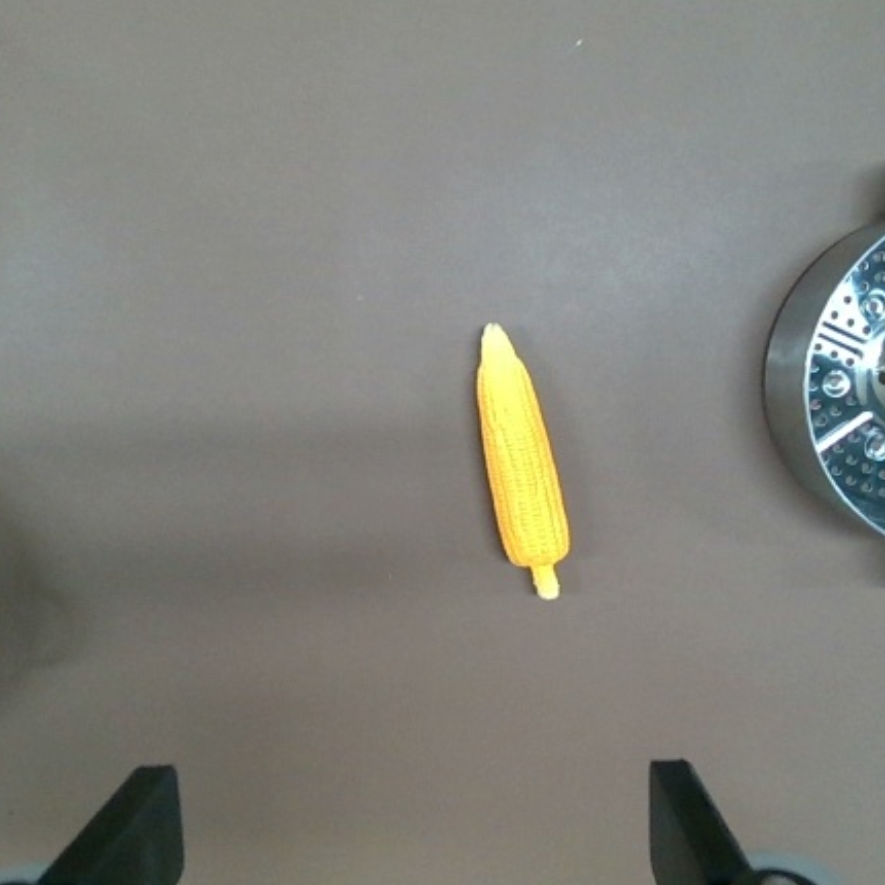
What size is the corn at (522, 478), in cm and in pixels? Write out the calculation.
True span ~ 21.1 cm
Endpoints: (492, 323), (547, 600)
Span in the image = sqrt((547 - 492)**2 + (600 - 323)**2) = 282 px
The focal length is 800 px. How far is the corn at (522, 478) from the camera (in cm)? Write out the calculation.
Distance from the camera = focal length * true span / span in the image = 800 * 21.1 / 282 = 59.9 cm
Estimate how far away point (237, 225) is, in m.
0.58
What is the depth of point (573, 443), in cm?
61.1
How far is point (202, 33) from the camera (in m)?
0.56
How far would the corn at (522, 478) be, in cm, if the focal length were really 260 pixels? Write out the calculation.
Distance from the camera = focal length * true span / span in the image = 260 * 21.1 / 282 = 19.5 cm
